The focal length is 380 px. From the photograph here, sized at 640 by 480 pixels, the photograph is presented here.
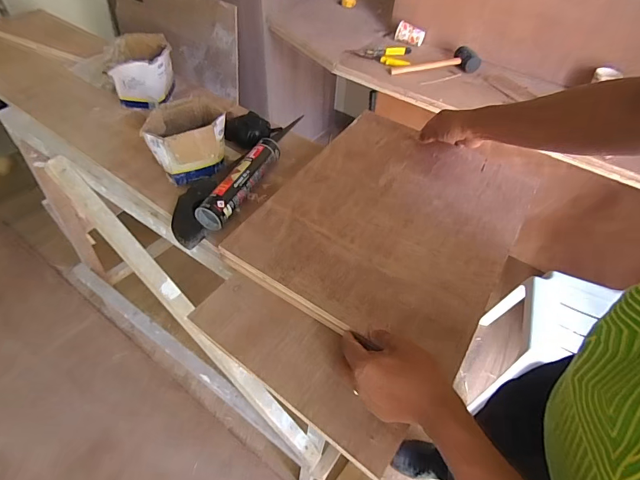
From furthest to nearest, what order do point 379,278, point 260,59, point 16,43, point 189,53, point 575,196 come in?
point 260,59, point 189,53, point 575,196, point 16,43, point 379,278

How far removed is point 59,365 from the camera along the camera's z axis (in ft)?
4.057

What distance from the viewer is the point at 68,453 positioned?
1.084 meters

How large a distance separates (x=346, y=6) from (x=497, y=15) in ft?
2.018

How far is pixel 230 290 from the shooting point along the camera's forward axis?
54.9 cm

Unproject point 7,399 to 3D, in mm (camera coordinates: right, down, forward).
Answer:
(-954, 487, 1156)

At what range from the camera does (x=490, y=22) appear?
1170mm

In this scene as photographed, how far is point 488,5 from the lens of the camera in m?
1.147

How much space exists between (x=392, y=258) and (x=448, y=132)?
255 millimetres

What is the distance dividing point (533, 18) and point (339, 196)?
0.957m

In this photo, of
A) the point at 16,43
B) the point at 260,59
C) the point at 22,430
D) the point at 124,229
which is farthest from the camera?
the point at 260,59

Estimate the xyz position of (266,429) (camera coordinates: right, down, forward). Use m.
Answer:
(-0.124, 0.444, 0.887)

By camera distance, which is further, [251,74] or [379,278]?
[251,74]

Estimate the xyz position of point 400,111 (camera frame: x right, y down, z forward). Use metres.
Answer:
(0.284, -0.453, 1.334)

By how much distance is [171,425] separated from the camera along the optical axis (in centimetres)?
118.3

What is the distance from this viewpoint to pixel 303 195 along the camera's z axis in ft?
2.044

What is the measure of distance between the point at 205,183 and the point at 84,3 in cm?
189.2

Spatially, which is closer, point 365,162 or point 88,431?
point 365,162

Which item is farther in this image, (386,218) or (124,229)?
(124,229)

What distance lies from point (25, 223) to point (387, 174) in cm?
161.8

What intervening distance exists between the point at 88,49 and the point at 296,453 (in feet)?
3.491

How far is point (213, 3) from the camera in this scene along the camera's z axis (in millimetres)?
1498

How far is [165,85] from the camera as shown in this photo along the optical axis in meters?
0.808
